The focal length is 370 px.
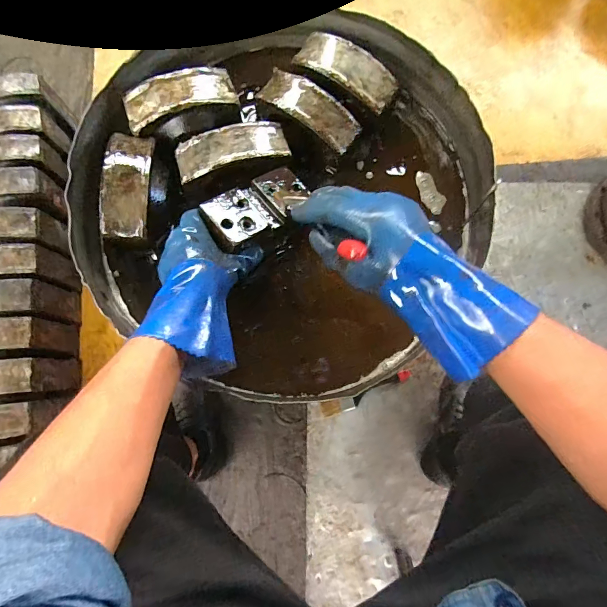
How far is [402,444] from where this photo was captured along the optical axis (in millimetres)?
804

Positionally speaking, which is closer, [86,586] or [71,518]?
[86,586]

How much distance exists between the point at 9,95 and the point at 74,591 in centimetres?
102.7

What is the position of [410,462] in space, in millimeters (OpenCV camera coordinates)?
(232, 347, 798)

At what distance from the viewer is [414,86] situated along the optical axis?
1.963 feet

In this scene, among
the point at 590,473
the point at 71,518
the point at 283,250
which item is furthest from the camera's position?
the point at 283,250

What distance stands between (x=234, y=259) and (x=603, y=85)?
1.235 m

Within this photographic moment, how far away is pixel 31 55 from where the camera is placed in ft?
3.412

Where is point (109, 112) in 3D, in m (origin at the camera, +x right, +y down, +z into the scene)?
(-0.284, -0.279, 0.536)

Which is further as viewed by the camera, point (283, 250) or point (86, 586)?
point (283, 250)

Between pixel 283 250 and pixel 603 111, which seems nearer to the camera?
pixel 283 250

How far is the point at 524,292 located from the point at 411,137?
0.527 meters

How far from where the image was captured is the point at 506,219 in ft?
2.994

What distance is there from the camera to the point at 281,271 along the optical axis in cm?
59.0

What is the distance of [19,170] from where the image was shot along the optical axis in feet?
2.523

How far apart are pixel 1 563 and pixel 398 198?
370 mm

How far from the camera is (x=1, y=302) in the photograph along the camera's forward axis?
71.5 centimetres

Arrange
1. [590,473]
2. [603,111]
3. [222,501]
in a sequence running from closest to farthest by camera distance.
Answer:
[590,473] → [222,501] → [603,111]

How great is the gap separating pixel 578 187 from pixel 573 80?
1.149ft

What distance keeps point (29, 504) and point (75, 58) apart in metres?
1.226

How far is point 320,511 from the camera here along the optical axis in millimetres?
772

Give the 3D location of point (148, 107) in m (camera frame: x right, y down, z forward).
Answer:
(-0.220, -0.277, 0.519)

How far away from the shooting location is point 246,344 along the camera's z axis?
59.8 cm
